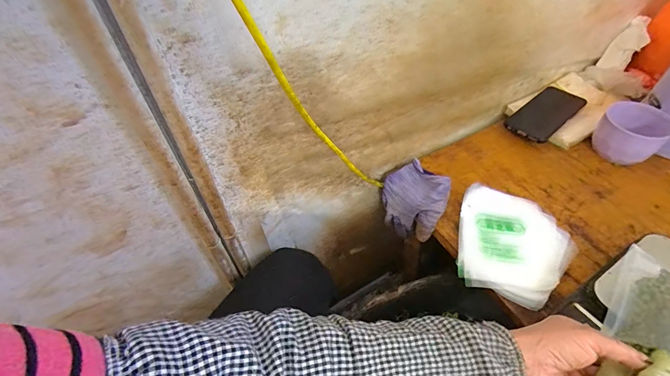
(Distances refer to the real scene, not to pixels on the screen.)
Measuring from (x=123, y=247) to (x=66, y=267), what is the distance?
2.30 inches

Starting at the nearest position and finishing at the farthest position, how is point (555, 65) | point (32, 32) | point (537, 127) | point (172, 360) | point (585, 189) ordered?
point (172, 360) < point (32, 32) < point (585, 189) < point (537, 127) < point (555, 65)

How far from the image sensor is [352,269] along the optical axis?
759 millimetres

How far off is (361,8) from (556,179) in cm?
43.0

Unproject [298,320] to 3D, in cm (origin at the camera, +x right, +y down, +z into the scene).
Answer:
(-2.9, 10.6, 26.8)

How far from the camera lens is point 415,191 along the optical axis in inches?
21.44

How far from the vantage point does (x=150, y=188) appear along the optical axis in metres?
0.372

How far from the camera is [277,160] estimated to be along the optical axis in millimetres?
449

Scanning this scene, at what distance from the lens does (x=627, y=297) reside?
13.61 inches

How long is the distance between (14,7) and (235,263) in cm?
37.7

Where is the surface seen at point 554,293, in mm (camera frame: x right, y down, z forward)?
(278, 134, 424)

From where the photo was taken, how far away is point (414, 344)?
274 millimetres

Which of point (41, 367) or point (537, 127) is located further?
point (537, 127)

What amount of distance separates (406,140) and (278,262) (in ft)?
0.967

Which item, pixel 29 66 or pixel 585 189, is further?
pixel 585 189

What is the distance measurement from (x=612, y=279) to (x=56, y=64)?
0.564 m

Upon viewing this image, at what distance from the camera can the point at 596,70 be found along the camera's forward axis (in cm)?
73.1

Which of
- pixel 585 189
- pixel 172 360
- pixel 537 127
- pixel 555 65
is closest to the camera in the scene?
pixel 172 360

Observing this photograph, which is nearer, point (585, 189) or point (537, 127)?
point (585, 189)

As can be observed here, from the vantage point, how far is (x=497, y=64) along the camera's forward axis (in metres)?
0.563

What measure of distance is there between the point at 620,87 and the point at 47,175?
95.5 centimetres

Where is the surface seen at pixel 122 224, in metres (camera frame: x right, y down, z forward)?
(-0.244, 0.042, 0.386)

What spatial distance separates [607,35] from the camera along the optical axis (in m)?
0.702
